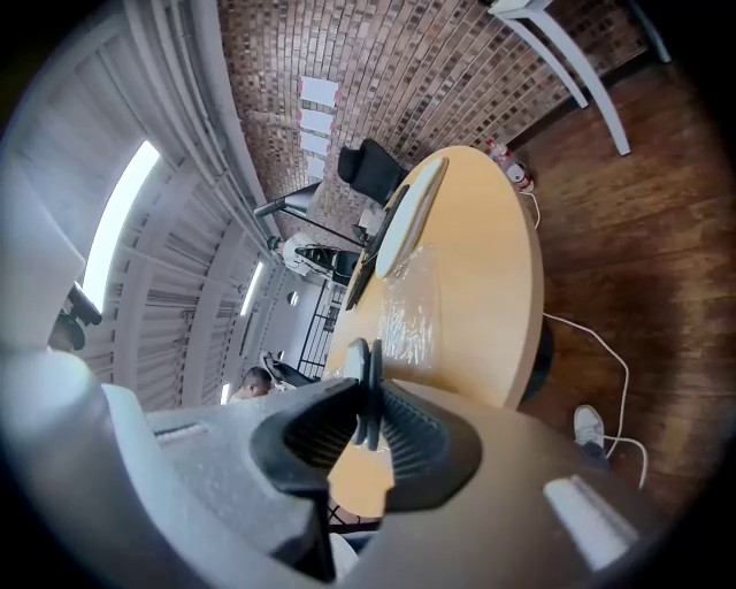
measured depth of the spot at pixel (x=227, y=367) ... 368.3 cm
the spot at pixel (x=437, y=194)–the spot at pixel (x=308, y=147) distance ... 188.1 cm
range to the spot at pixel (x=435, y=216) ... 25.5 cm
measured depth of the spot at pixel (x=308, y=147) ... 139.6 cm
